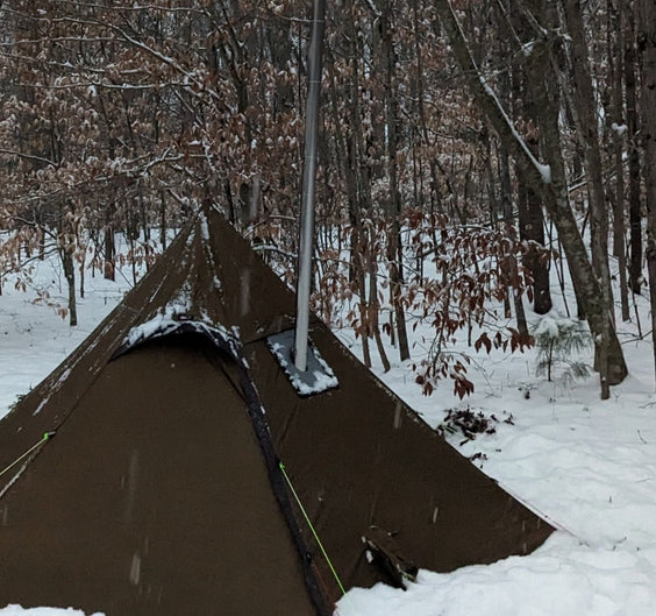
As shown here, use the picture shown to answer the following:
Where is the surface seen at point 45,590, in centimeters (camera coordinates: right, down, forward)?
(-114, 114, 318)

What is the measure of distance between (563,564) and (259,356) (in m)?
1.60

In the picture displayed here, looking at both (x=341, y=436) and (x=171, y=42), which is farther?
(x=171, y=42)

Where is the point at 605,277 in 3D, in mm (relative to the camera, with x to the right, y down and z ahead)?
(2749, -319, 8467)

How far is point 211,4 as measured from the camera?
745 centimetres

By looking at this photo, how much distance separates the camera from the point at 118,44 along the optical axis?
8.48 meters

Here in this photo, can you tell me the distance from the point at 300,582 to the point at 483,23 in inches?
353

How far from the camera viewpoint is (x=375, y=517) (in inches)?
147

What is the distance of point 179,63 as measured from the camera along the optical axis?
24.9ft

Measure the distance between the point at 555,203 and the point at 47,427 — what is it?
384 centimetres

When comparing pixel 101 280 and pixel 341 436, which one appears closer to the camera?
pixel 341 436

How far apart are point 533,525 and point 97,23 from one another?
5.99 m

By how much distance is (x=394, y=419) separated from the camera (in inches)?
159

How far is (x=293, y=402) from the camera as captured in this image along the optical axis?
3.74m

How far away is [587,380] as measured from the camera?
694cm

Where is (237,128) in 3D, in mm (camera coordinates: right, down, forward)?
(-820, -1622, 7147)

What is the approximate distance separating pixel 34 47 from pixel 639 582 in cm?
715

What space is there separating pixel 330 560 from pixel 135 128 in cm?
777

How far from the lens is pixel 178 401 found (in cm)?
346

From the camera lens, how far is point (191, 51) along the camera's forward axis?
813 cm

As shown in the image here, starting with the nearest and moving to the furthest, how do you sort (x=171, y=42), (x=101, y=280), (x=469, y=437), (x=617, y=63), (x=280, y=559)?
(x=280, y=559)
(x=469, y=437)
(x=171, y=42)
(x=617, y=63)
(x=101, y=280)

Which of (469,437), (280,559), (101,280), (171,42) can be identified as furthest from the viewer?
(101,280)
